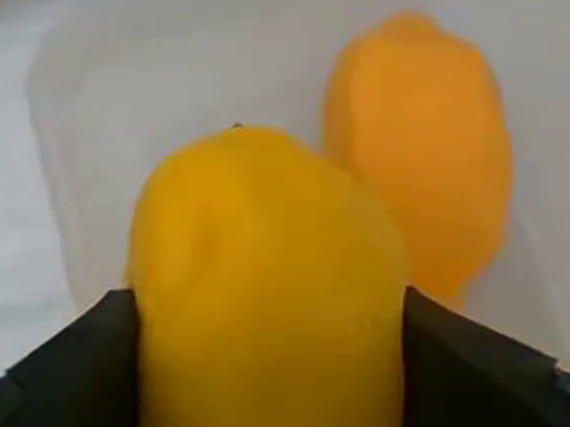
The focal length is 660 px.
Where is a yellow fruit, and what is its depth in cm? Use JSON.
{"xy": [415, 129], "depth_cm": 15.5}
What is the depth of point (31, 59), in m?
0.226
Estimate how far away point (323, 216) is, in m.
0.092
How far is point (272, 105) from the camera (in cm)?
21.0
